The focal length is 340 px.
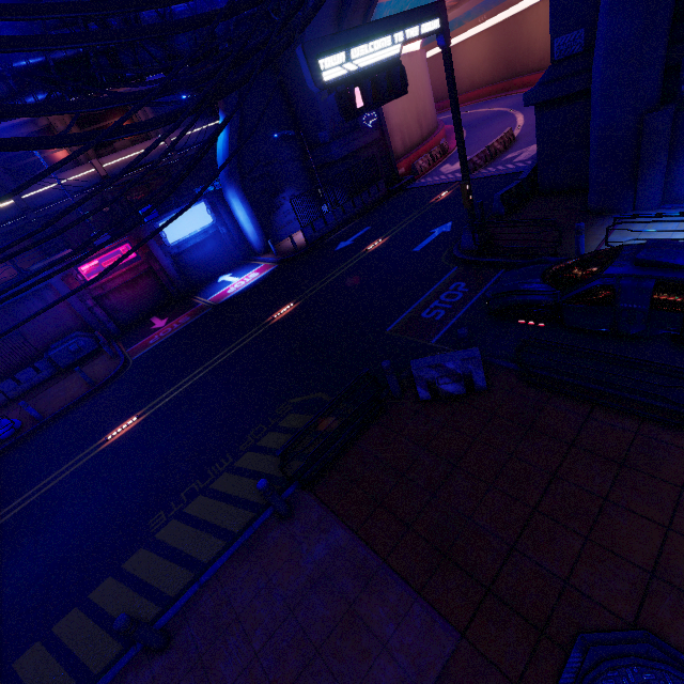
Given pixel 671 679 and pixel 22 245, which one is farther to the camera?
pixel 22 245

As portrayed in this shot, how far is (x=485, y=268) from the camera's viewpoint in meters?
12.0

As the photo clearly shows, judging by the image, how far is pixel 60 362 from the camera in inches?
726

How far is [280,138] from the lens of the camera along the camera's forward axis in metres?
23.2

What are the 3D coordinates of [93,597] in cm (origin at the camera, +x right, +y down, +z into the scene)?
(-516, 532, 711)

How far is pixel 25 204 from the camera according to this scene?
821 inches

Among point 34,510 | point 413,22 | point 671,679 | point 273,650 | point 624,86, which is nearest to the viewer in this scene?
point 671,679

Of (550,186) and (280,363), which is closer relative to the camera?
(280,363)

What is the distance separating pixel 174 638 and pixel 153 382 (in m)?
10.5

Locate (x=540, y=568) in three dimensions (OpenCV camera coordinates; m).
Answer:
(2.74, 3.12, 4.73)

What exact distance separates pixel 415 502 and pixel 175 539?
17.7ft

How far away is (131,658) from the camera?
570 centimetres

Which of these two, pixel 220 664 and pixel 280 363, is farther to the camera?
pixel 280 363

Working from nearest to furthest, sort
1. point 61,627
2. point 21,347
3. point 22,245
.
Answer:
point 61,627, point 21,347, point 22,245

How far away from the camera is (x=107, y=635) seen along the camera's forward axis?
6.37m

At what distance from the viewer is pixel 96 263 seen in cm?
1944

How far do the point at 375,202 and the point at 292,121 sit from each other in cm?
787

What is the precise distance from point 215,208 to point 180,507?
20.5m

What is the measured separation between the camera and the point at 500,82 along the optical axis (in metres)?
46.8

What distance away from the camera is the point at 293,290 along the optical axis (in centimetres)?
1688

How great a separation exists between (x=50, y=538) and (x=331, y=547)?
8.22 metres

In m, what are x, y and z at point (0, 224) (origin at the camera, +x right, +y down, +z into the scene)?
(-20.73, -7.11, 20.77)

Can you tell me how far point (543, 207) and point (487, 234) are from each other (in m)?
3.00
